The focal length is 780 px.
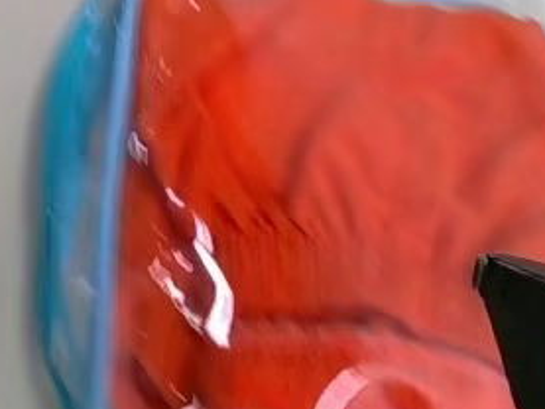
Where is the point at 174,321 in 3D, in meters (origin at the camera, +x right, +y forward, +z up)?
(-0.028, 0.218, -0.033)

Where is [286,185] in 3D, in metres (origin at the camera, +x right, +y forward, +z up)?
(0.004, 0.240, 0.006)

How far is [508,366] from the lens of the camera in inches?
4.04

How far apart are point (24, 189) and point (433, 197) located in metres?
0.134

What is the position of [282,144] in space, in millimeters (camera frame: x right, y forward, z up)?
(3, 250, 19)

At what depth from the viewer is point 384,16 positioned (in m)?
0.301

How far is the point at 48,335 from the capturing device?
22.1 cm

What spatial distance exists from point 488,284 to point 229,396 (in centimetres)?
11.5

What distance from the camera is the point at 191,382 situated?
21.0 centimetres

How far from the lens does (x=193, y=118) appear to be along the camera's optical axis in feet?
0.819

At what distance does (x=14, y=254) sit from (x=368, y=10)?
0.159m

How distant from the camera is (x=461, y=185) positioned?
0.865 ft

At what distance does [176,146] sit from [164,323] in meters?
0.058

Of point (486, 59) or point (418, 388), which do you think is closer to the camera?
point (418, 388)

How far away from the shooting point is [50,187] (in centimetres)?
24.1

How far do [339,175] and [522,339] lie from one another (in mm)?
151

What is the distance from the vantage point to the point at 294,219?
9.17 inches

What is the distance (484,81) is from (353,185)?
0.080m

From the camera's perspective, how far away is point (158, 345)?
21.4 centimetres
